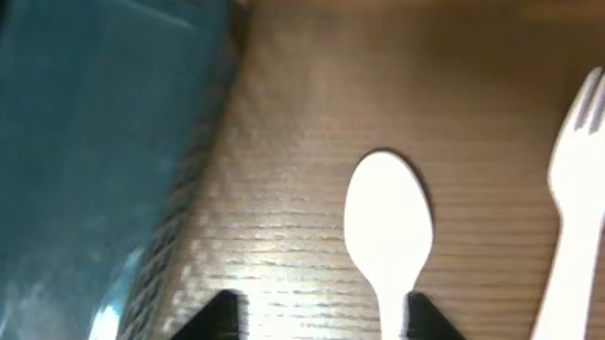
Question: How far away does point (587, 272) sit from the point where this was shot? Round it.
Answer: Approx. 8 inches

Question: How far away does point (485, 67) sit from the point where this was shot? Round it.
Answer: Approx. 8 inches

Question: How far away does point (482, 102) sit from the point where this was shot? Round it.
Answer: Approx. 8 inches

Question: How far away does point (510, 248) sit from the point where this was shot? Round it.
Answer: Approx. 8 inches

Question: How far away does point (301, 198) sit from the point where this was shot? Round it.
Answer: Approx. 8 inches

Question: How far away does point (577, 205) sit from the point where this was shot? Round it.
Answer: Approx. 8 inches

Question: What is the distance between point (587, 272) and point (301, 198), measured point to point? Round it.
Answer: Approx. 5 inches

